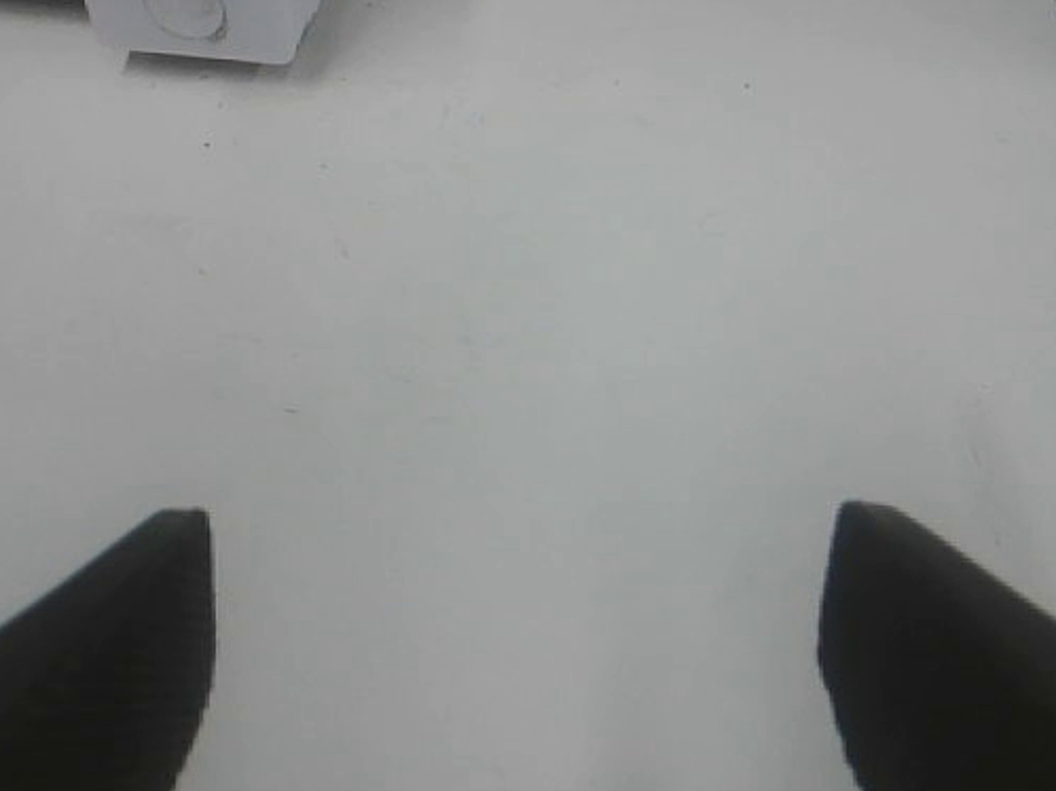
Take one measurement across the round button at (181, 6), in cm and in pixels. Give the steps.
True size ≈ 3.5 cm
Edges: (147, 6), (223, 6)
Apparent size = 223 - 147 = 76 px
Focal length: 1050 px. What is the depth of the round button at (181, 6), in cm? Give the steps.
Depth = focal length × true size / apparent size = 1050 × 3.5 / 76 = 48.4 cm
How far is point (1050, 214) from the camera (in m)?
0.49
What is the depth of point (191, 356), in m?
0.42
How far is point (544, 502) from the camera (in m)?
0.39
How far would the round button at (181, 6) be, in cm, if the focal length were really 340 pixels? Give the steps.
Depth = focal length × true size / apparent size = 340 × 3.5 / 76 = 15.7 cm
